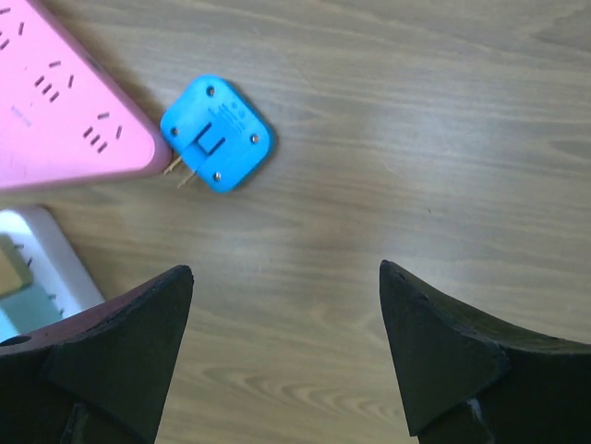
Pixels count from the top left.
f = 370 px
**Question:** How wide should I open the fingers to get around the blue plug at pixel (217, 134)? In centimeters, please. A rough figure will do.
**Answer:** ~6 centimeters

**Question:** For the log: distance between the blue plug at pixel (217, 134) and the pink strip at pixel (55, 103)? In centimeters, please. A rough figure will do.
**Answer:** ~10 centimeters

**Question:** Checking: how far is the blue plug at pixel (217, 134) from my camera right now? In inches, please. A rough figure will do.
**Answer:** ~9 inches

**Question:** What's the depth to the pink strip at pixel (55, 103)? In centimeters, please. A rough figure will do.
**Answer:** ~22 centimeters

